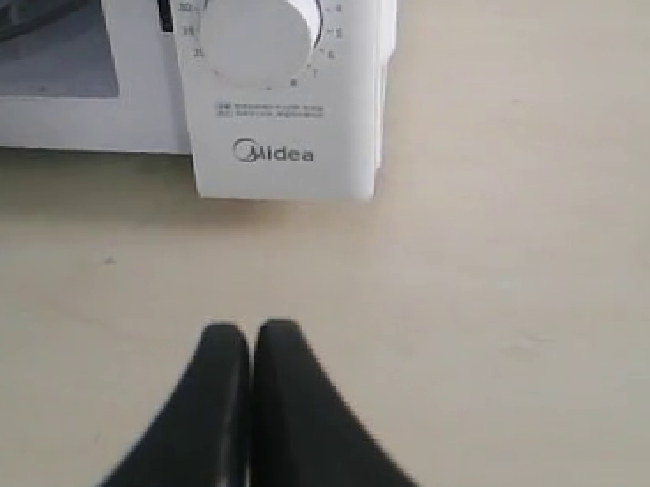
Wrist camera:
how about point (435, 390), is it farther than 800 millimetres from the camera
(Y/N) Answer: N.
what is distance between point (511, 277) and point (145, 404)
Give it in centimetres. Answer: ~16.1 centimetres.
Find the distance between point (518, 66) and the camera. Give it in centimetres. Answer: ~51.1 centimetres.
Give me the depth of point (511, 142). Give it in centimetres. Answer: ~45.4 centimetres.
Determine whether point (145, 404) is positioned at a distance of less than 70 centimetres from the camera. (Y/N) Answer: Y.
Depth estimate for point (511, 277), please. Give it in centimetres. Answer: ~38.1 centimetres.
